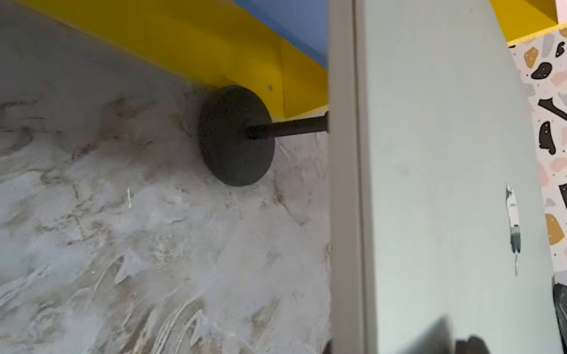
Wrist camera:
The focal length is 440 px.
What's the 3D distance point <114, 323> to point <159, 67>? I need it in cm.
They're about 22.1 cm apart.
Point <114, 323> is how far from the camera? I need it in cm.
Point <114, 323> sits about 41.2 cm away.
What distance separates point <272, 294> from point <252, 216>? I need it in cm.
It's about 8.8 cm.
What's the depth to point <261, 332>? I need it in cm.
54.0 cm or so.
How far into the scene is point <469, 326>, counting from the camera? I need it in cm.
Looks like 10.1 cm.
What's the z-distance of point <159, 67> from the camera? I need it in cm.
I'd say 48.6 cm.
Need depth of point <272, 294> from the camera. I need it in cm.
About 56.5 cm from the camera.
